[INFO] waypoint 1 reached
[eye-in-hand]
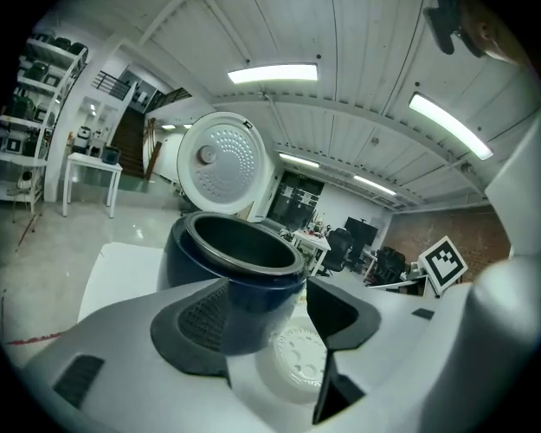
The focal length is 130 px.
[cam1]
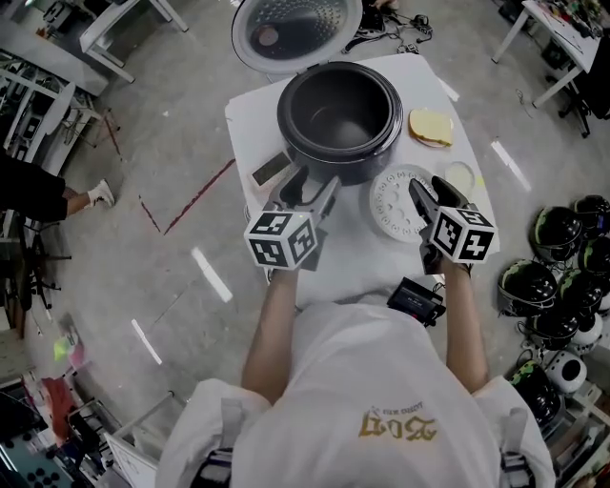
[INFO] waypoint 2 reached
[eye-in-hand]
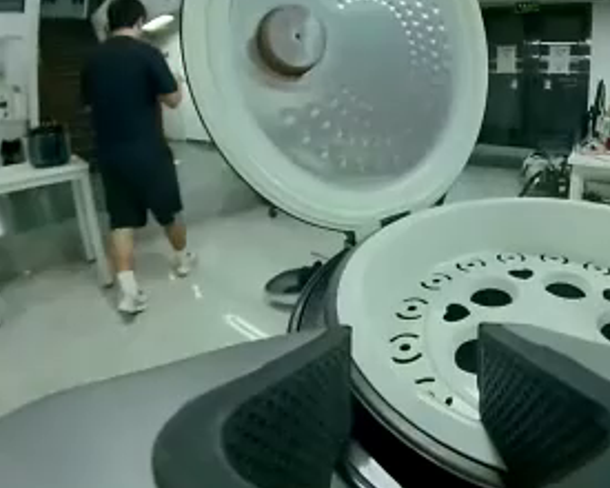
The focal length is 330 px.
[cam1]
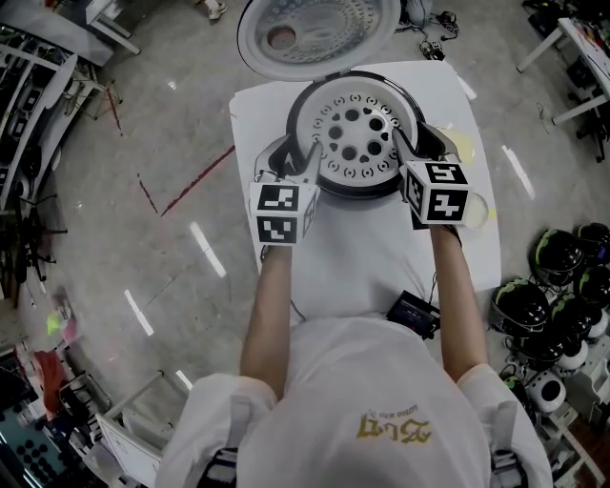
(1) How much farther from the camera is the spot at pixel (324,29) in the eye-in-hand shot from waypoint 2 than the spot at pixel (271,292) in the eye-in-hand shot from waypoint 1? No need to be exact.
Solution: 5 centimeters.
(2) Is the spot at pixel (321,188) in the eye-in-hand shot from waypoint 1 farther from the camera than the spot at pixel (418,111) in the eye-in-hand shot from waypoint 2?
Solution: Yes.
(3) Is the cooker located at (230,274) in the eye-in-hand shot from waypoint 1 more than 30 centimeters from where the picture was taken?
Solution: No.
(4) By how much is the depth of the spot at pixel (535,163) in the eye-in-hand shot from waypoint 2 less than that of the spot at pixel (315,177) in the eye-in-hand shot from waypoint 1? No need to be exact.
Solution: 159 centimeters.
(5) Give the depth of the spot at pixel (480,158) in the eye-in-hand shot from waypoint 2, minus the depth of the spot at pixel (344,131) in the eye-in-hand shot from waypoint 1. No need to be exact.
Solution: 207 centimeters.
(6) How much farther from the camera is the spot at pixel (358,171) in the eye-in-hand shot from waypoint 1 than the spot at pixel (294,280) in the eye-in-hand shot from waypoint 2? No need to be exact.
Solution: 117 centimeters.
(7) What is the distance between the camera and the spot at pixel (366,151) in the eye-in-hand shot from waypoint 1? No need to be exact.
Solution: About 228 centimeters.
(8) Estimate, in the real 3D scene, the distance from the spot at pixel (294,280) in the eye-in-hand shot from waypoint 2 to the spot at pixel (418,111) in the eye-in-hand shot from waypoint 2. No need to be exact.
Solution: About 169 centimeters.
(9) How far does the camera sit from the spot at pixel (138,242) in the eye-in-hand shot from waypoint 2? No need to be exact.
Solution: About 281 centimeters.
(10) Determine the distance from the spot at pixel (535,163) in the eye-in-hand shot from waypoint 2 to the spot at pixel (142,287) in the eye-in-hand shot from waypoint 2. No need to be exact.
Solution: About 358 centimeters.
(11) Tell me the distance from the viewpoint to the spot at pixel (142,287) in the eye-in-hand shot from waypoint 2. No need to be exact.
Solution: About 220 centimeters.
